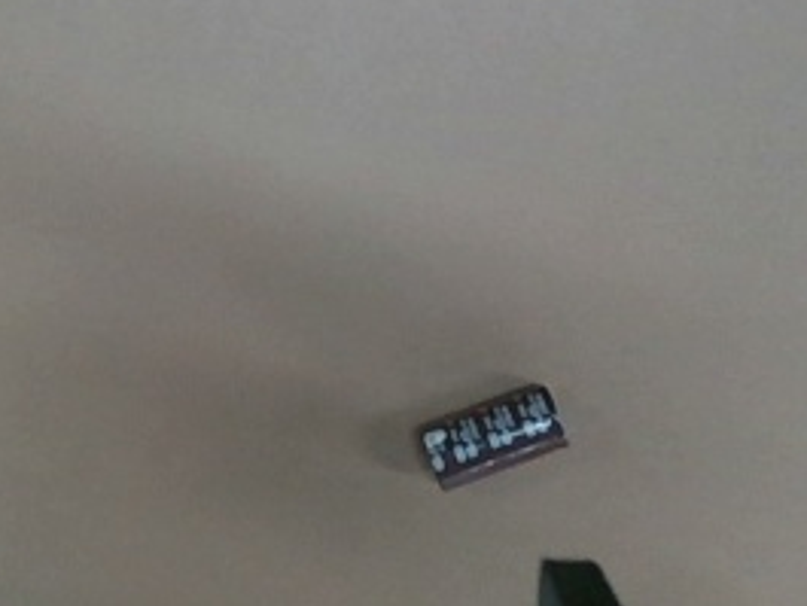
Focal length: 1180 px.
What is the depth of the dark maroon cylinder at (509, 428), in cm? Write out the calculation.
True span ~ 6.4 cm
Opposite edges: (424, 461), (558, 411)
Span in pixels = sqrt((558 - 424)**2 + (461 - 411)**2) = 143 px
Distance from the camera = focal length * true span / span in pixels = 1180 * 6.4 / 143 = 52.8 cm
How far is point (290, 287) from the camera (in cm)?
54.5
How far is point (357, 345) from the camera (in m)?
0.548
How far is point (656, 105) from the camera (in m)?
0.530
